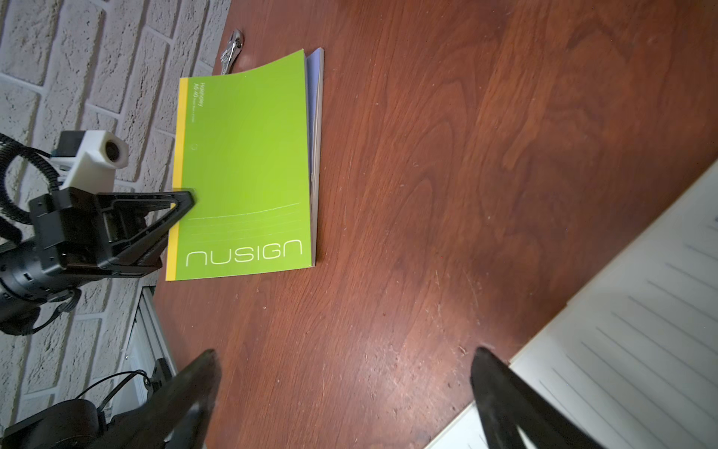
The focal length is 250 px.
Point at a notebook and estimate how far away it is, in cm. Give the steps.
Location: (248, 141)
Opposite edges: (240, 274), (249, 70)
Size in the image = √((249 − 240)² + (274 − 70)²) = 204 px
Actual size ≈ 21.5 cm
Depth = focal length × actual size / size in the image = 250 × 21.5 / 204 = 26.3 cm
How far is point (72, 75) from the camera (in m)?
0.409
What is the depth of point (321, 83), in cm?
24.7
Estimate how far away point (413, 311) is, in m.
0.160
